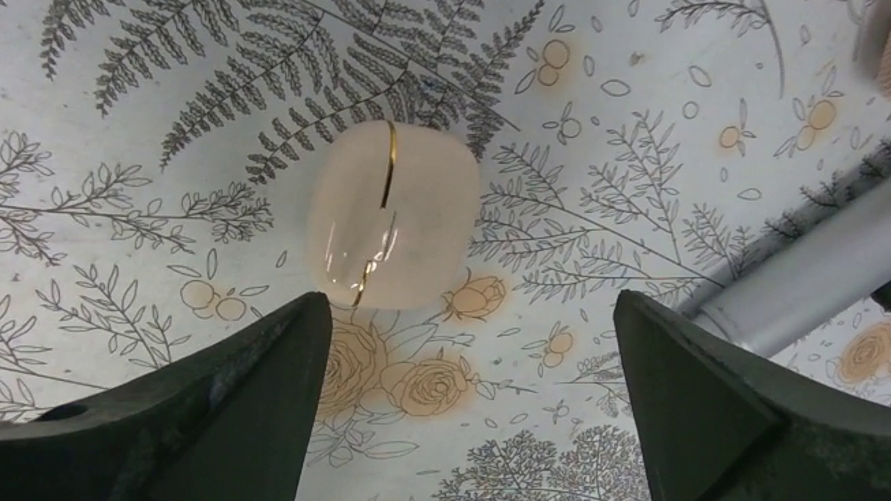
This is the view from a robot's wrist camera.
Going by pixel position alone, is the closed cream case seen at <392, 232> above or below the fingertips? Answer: above
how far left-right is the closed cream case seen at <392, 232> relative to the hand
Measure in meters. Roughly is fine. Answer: 0.02 metres left
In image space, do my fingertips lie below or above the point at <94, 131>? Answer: below
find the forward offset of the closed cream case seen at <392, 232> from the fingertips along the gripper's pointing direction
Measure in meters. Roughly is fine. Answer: 0.01 metres
